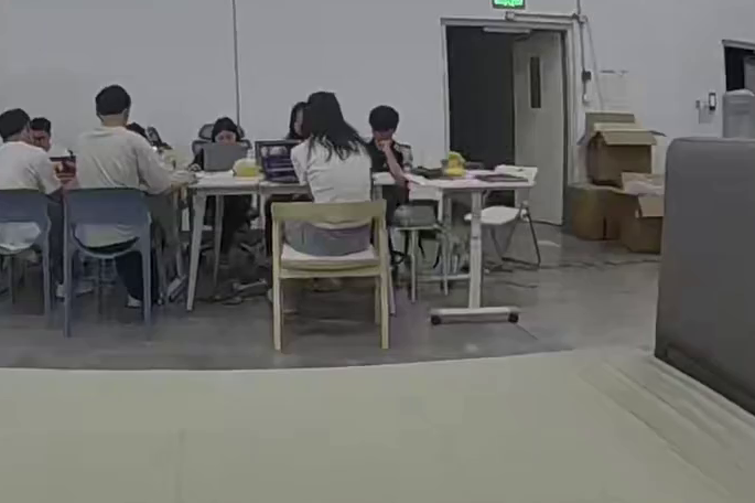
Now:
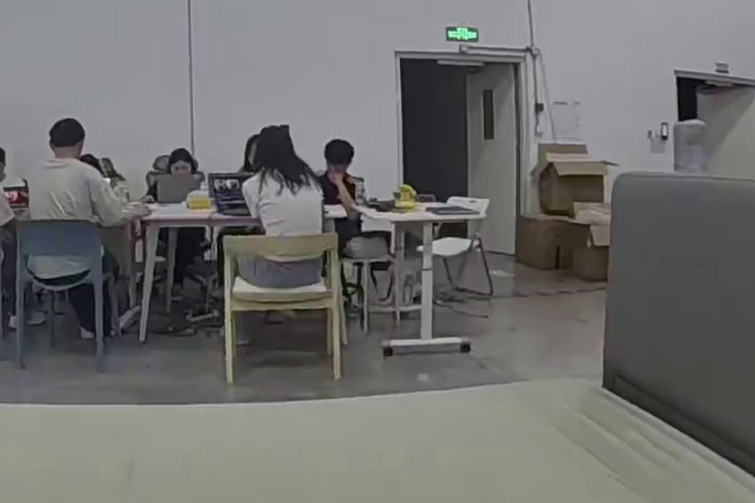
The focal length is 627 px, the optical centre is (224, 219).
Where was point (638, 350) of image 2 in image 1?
[691, 321]
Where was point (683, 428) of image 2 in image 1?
[735, 400]
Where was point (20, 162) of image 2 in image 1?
[66, 132]
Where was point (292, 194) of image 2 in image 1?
[341, 161]
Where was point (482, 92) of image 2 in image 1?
[529, 59]
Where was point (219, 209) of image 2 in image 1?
[267, 176]
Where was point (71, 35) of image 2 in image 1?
[114, 6]
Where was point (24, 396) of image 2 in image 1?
[72, 364]
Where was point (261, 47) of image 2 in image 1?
[306, 15]
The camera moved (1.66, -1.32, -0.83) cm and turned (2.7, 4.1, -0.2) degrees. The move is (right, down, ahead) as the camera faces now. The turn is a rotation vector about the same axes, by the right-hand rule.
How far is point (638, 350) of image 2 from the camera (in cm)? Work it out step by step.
Match in image 1: (691, 321)
Lens distortion: too large to triangulate
Depth ≈ 119.1 cm
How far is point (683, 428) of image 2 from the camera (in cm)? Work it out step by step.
Match in image 1: (735, 400)
Lens distortion: too large to triangulate
Depth ≈ 100.8 cm
